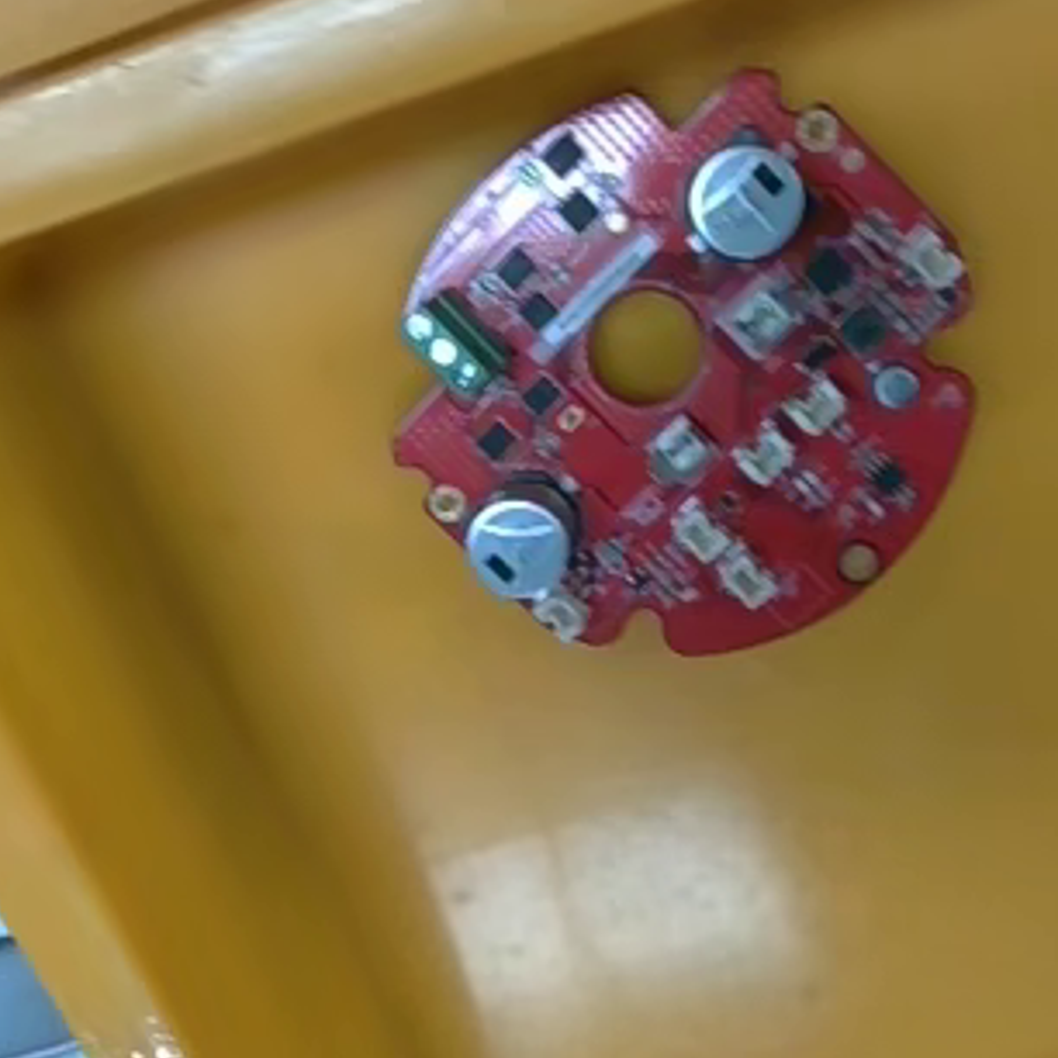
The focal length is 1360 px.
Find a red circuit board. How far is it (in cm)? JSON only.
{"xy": [817, 423], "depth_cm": 21.4}
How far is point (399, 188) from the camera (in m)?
0.216
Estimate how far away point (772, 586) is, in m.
0.224
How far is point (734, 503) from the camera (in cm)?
22.5
